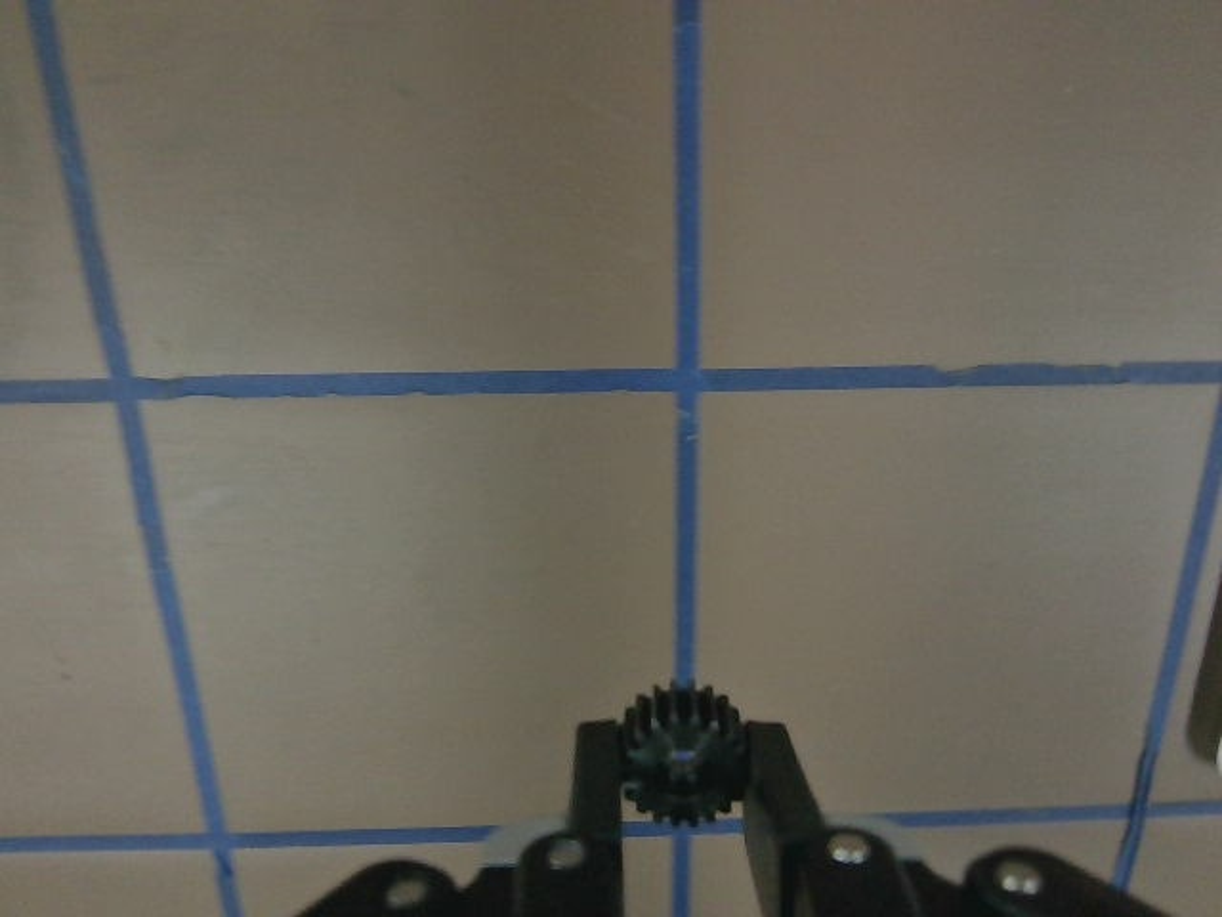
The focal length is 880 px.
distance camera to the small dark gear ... 147 mm
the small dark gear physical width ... 20 mm
